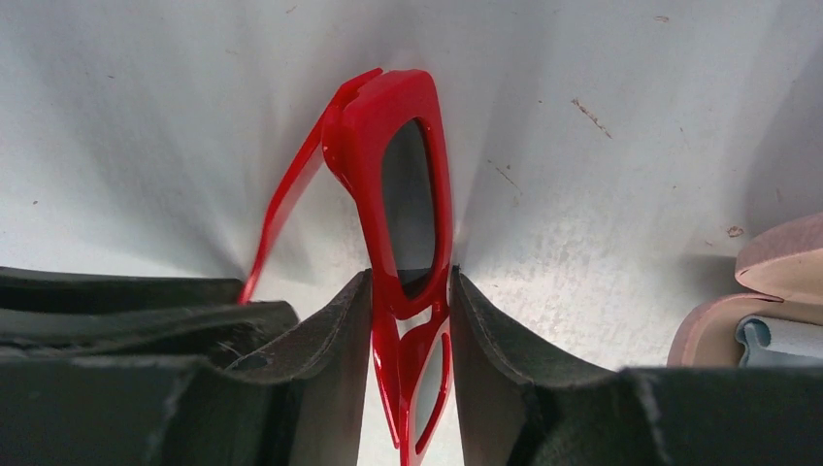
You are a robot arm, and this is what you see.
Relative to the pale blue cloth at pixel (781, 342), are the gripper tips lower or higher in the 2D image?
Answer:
In the 2D image, the gripper tips appear higher than the pale blue cloth at pixel (781, 342).
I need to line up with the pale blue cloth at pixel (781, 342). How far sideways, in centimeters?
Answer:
Around 10.7 centimeters to the right.
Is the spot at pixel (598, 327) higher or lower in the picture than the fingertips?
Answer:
The spot at pixel (598, 327) is lower in the picture.
